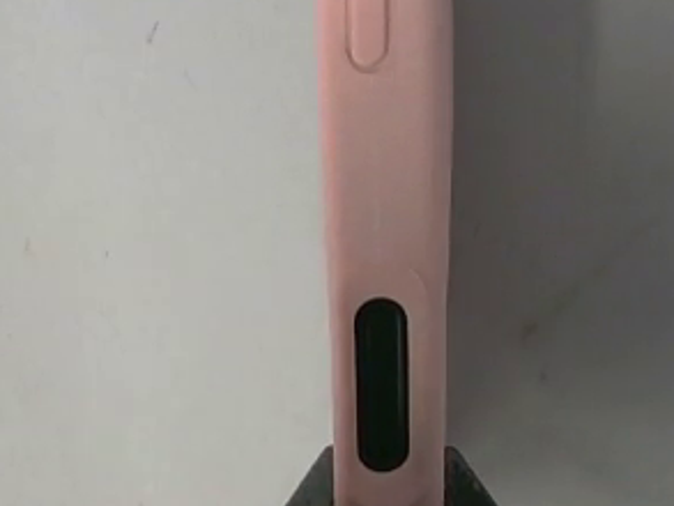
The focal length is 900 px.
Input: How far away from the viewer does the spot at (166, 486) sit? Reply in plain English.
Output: Depth: 22.7 centimeters.
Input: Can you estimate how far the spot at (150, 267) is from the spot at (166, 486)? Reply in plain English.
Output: It's about 5.6 centimeters.
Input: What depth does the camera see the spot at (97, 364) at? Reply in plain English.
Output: That's 23.8 centimeters.
